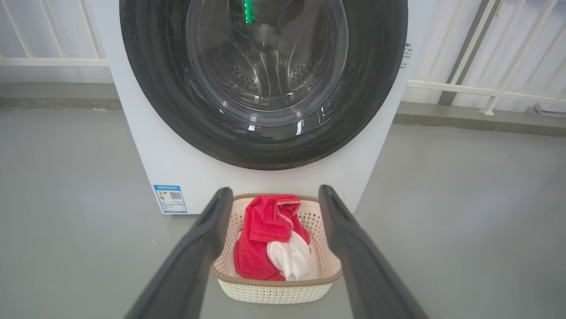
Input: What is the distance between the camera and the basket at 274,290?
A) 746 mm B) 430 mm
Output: B
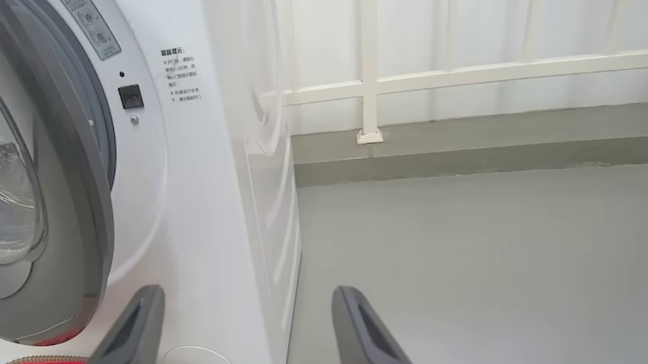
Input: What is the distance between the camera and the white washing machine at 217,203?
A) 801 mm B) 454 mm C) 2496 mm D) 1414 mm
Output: B
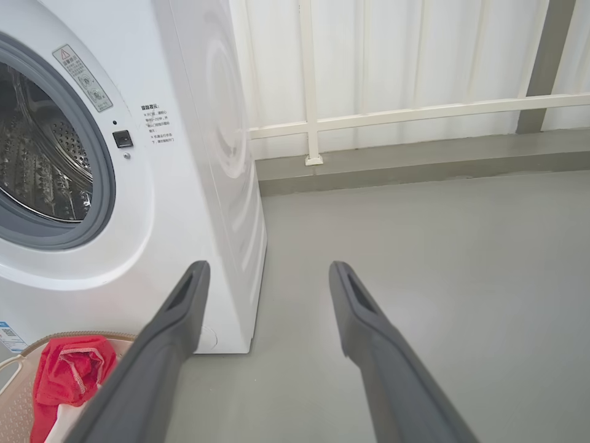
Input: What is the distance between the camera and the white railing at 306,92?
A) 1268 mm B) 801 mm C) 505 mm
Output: A
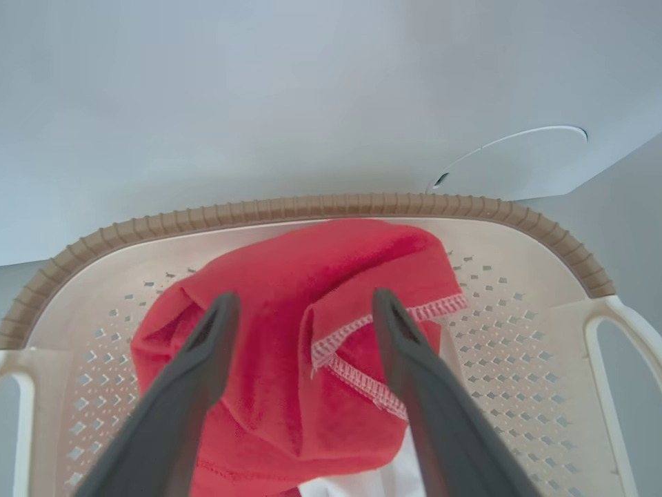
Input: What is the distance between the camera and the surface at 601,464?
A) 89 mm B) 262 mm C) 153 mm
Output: C
